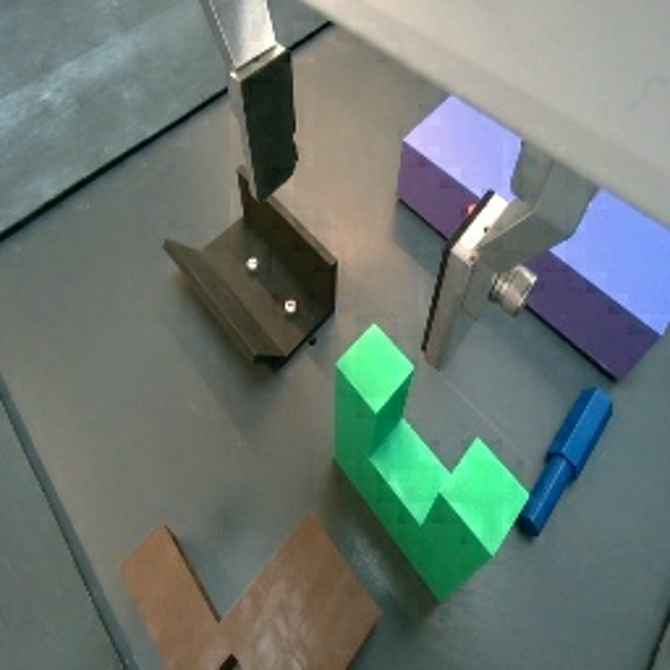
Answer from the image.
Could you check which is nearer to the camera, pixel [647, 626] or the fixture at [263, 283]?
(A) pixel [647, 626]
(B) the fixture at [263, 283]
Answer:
(A)
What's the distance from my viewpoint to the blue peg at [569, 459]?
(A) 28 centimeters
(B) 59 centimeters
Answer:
(A)
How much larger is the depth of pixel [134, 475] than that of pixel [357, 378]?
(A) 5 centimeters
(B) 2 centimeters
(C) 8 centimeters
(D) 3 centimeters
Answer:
(C)
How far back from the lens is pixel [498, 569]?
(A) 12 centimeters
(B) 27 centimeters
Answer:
(B)
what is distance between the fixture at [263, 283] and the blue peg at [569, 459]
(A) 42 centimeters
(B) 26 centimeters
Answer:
(B)
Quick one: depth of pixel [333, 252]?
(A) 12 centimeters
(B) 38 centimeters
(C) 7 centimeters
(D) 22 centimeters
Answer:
(B)
